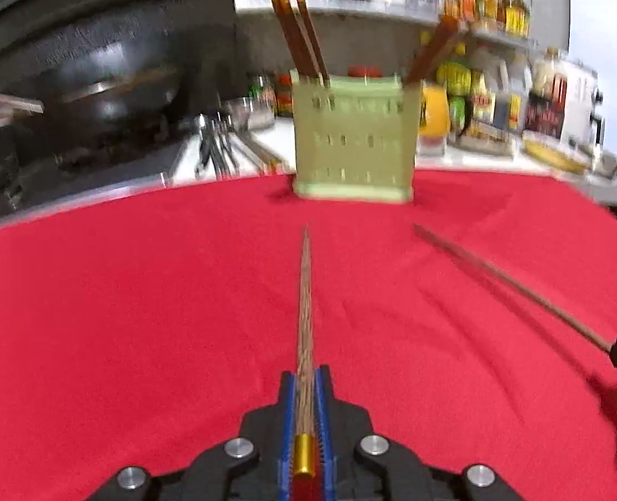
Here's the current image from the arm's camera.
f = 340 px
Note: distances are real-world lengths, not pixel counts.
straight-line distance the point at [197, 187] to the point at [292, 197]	12.7 cm
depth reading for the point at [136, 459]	13.4 cm
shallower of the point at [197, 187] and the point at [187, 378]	The point at [187, 378]
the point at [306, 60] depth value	29.6 cm
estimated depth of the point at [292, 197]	38.5 cm
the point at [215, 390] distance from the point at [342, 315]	9.7 cm
